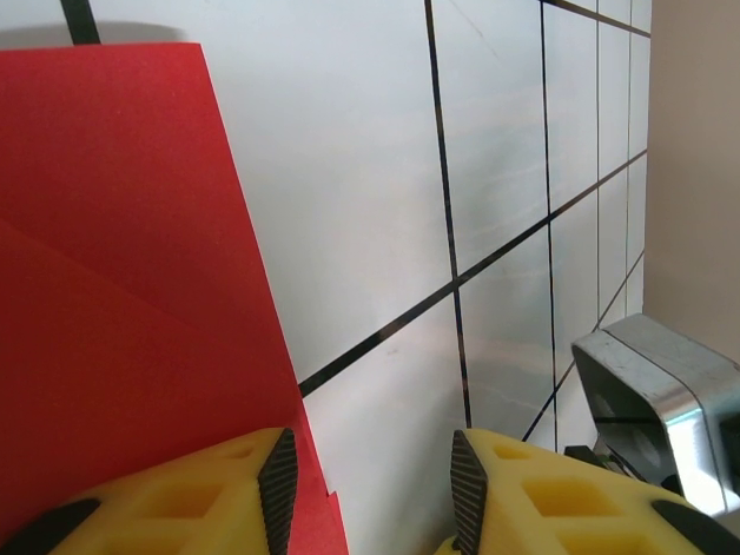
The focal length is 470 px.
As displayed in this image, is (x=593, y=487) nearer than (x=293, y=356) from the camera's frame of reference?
Yes

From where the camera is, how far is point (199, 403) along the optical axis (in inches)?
3.27

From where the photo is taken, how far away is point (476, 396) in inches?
7.17

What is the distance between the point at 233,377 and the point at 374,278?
49 mm

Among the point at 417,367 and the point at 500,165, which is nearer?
the point at 417,367

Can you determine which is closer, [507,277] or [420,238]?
[420,238]

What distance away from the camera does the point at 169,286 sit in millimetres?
77

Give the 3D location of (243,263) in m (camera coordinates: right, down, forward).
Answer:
(-0.024, -0.003, 0.089)

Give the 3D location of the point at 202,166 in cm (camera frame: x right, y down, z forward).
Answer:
(-2.9, -1.9, 8.0)

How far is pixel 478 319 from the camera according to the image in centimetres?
17.9

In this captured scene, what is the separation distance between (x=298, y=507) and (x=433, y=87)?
121mm

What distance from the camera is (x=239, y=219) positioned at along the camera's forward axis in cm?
8.8

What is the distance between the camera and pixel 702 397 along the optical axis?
4.09 inches

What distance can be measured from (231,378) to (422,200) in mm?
80

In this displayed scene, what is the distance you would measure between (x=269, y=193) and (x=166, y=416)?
0.05 metres

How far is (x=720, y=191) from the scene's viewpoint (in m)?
0.48

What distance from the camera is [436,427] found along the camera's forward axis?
0.522ft

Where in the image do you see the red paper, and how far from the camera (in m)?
(121, 301), 0.071 m
